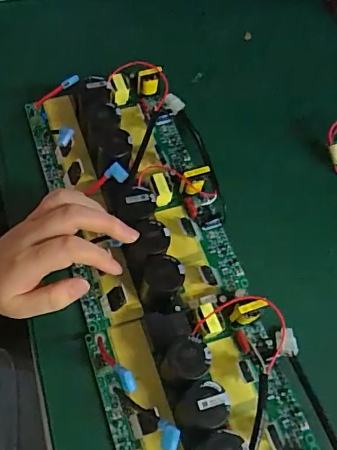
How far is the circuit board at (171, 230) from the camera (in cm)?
38.8
